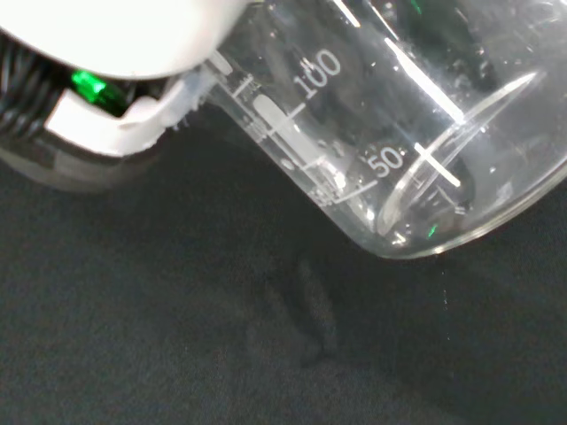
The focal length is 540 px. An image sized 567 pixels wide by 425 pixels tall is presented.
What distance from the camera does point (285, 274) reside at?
0.814ft

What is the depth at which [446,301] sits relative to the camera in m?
0.243

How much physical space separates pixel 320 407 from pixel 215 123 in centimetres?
13.9

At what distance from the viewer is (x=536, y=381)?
0.236m

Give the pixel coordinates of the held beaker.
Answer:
(399,142)

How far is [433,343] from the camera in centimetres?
24.1

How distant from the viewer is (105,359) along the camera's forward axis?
249 mm

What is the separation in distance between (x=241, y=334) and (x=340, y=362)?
46 millimetres

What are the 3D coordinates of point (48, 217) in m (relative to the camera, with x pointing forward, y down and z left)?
(0.258, 0.002, 0.113)

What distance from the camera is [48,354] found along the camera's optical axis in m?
0.251

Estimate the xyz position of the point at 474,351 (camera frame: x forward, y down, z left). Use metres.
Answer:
(0.239, 0.061, -0.083)

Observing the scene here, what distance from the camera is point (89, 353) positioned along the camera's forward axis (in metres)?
0.250

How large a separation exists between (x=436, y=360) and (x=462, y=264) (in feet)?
0.146

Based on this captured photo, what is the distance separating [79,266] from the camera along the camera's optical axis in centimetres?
25.5

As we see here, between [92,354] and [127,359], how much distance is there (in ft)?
0.053
